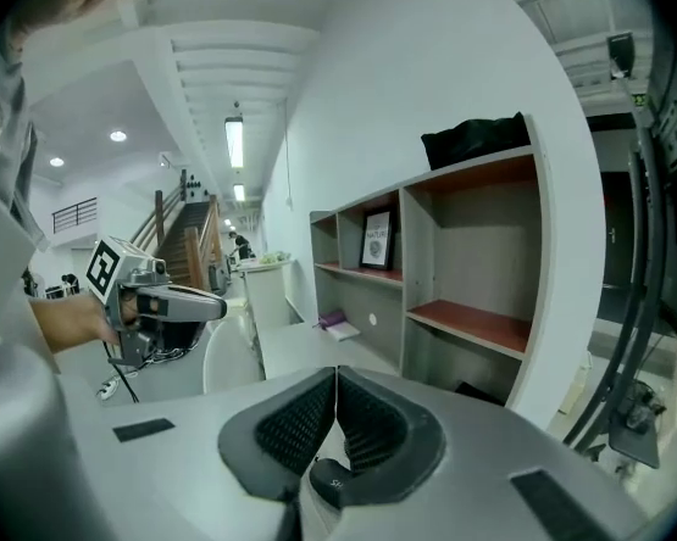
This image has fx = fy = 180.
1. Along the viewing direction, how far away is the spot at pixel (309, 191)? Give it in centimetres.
approximately 127.5 centimetres
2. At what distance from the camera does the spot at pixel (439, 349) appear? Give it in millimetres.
approximately 453 millimetres
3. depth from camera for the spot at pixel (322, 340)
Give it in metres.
approximately 0.821 metres
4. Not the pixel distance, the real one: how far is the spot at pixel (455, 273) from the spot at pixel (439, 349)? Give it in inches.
approximately 8.6 inches
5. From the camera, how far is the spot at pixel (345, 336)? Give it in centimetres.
approximately 82.5 centimetres
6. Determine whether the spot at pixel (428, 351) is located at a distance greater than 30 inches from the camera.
no
